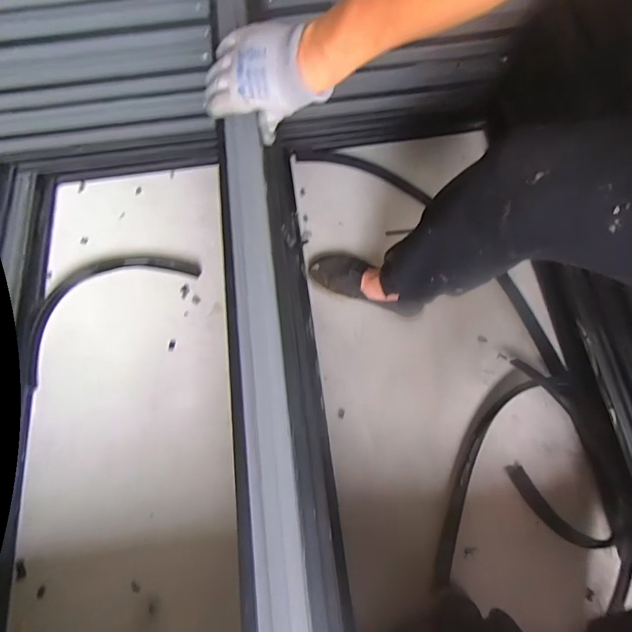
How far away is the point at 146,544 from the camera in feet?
2.383

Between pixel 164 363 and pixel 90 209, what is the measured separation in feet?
1.524

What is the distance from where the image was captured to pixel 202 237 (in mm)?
950

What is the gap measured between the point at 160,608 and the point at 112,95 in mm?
942

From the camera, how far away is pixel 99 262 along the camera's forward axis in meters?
0.937

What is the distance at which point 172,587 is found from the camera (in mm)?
704

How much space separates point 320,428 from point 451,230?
1.504ft

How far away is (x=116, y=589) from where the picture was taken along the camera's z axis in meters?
0.707

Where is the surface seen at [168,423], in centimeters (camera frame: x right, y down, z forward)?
(-29.0, 21.2, 80.0)

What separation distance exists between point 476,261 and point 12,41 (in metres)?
0.859

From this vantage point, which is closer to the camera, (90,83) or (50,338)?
(90,83)

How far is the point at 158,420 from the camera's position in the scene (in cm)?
80.0

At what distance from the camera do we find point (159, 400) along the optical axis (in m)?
0.812

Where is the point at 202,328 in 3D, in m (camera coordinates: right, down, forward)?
(-0.242, 0.027, 0.872)

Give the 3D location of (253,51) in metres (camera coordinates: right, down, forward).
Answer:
(-0.063, -0.265, 0.409)

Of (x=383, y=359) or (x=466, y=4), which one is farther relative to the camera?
(x=383, y=359)

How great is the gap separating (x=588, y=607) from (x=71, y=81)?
4.267 ft

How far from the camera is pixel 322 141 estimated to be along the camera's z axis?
1.035m

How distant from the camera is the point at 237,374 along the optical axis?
853mm

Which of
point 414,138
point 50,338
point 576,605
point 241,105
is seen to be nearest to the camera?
point 241,105

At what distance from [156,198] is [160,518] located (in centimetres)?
71.8

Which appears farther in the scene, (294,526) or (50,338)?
(50,338)

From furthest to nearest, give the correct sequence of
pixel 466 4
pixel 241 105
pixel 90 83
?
1. pixel 90 83
2. pixel 241 105
3. pixel 466 4
